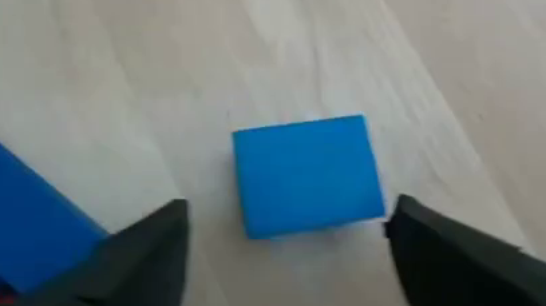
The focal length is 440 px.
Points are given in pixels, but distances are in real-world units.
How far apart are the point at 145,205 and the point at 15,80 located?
0.058 metres

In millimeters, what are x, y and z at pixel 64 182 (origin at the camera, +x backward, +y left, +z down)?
(-130, 64, 9)

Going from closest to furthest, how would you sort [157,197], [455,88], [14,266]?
[14,266] → [157,197] → [455,88]

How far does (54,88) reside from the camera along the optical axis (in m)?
0.135

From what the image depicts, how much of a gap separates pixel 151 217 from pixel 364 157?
6.1 cm

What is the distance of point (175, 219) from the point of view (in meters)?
0.090

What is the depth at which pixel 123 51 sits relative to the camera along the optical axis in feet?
0.459

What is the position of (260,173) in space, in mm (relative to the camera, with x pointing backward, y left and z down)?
(-118, 4, 5)

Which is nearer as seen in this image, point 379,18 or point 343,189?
point 343,189

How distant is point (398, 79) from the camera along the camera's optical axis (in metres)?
0.150

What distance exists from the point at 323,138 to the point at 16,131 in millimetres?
94

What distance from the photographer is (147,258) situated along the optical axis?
0.073 metres

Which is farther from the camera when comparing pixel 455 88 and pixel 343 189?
pixel 455 88

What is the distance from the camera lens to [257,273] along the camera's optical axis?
13.2cm

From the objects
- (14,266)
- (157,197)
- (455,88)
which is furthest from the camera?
(455,88)

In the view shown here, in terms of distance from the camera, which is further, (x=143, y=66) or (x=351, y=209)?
(x=143, y=66)

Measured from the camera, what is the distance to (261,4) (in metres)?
0.149

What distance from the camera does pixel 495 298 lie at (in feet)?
0.226

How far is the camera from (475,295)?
0.241 ft

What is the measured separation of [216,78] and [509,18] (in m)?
0.110

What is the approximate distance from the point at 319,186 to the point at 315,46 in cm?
5.5

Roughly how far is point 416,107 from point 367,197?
0.155 ft

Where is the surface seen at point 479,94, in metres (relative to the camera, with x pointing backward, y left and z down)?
(-0.153, -0.072, -0.021)
